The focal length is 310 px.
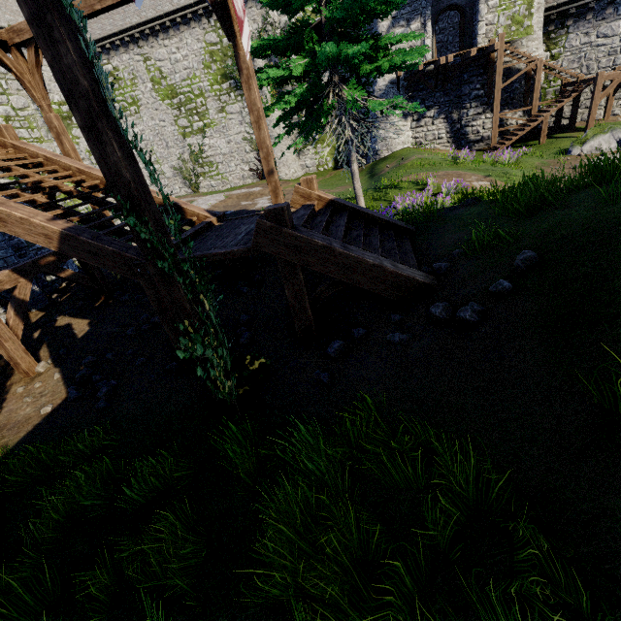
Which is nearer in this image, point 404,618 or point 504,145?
point 404,618

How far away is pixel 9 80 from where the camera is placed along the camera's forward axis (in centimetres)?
1428

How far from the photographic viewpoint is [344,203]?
24.9 ft

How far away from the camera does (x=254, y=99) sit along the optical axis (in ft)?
26.0

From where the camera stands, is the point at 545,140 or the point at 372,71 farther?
the point at 545,140

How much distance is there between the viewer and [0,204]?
18.9 ft

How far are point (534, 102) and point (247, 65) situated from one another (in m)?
22.1

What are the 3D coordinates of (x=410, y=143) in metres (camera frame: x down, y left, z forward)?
(-13.11, -7.86, 24.31)

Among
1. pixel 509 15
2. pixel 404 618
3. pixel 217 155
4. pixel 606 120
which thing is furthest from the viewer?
pixel 217 155

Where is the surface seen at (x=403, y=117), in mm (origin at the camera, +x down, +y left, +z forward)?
(-14558, -7004, 23469)

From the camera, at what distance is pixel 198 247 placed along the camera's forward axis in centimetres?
640

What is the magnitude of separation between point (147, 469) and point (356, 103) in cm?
1067

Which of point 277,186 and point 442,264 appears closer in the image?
point 442,264

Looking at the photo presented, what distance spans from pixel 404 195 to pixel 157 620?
14.4m

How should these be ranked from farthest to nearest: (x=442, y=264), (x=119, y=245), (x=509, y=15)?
(x=509, y=15), (x=119, y=245), (x=442, y=264)

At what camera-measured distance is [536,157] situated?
17.8m

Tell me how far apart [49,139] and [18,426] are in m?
16.2

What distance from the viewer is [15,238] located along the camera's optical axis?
10938 mm

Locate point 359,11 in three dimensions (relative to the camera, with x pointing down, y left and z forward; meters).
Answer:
(-8.23, -1.35, 8.54)

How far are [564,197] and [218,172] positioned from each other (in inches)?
1230

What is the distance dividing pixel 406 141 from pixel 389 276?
23.5m

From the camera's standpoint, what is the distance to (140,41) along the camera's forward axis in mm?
26172

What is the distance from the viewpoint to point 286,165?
2844 centimetres
